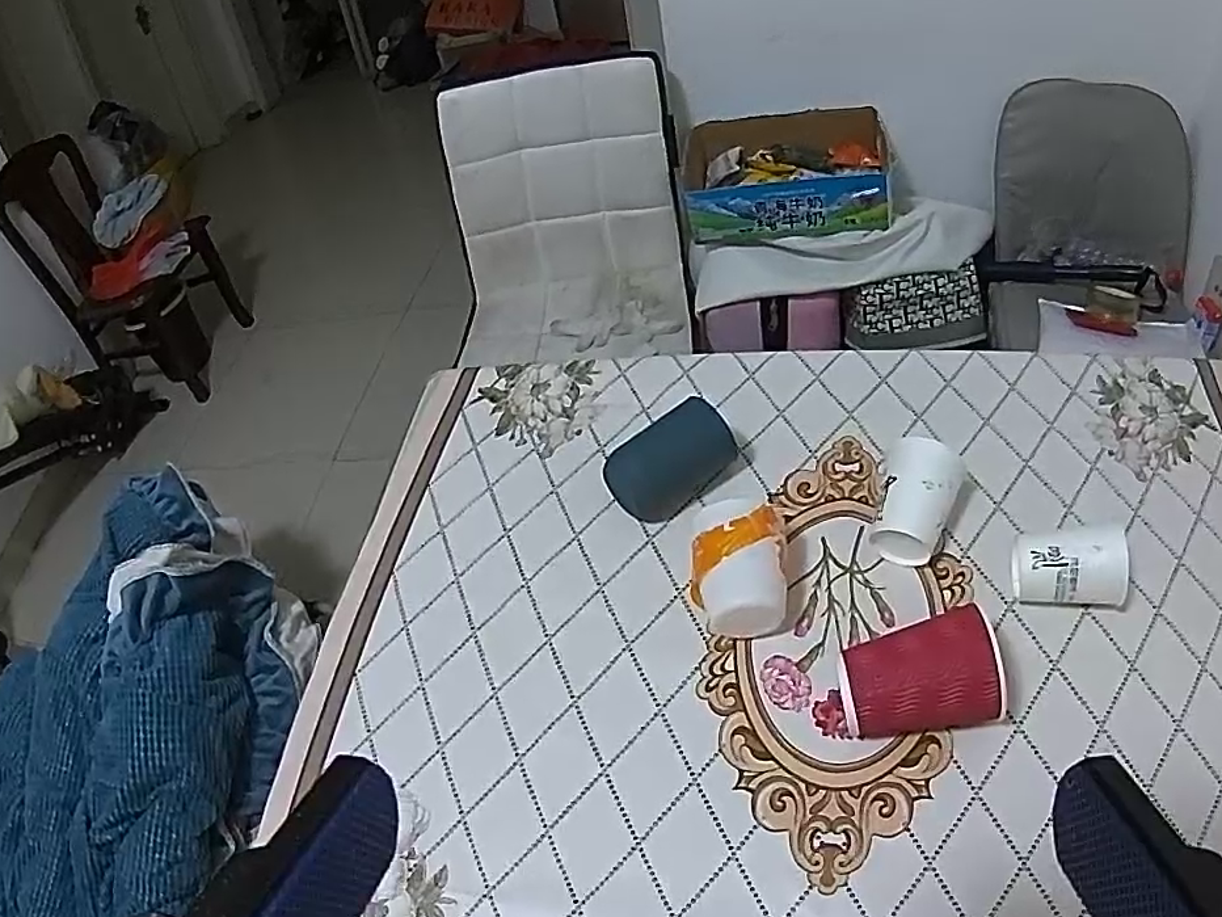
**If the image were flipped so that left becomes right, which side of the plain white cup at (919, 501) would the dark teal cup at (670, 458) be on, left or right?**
Right

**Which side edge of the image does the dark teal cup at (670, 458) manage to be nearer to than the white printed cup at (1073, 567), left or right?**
Left

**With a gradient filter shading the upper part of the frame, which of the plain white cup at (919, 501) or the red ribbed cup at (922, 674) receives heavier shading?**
The plain white cup

